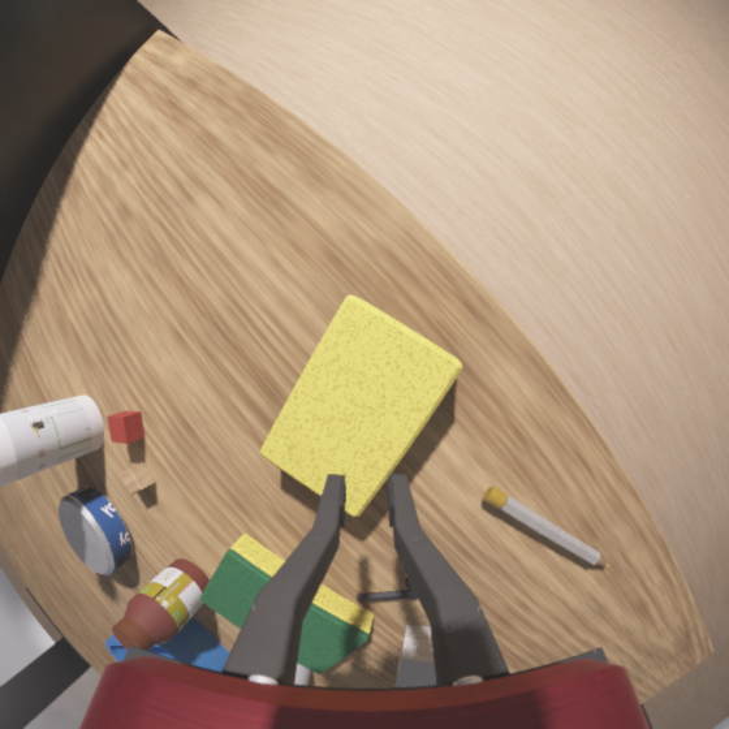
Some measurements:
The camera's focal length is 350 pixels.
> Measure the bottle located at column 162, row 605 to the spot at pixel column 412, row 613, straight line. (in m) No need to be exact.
Around 0.18 m.
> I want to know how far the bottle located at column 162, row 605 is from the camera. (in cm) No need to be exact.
Around 18 cm.
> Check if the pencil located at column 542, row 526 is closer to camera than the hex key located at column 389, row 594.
Yes.
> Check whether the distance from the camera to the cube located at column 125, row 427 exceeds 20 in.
No.
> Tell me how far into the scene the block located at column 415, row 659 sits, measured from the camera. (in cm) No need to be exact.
Around 17 cm.
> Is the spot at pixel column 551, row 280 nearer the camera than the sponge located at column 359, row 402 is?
No.
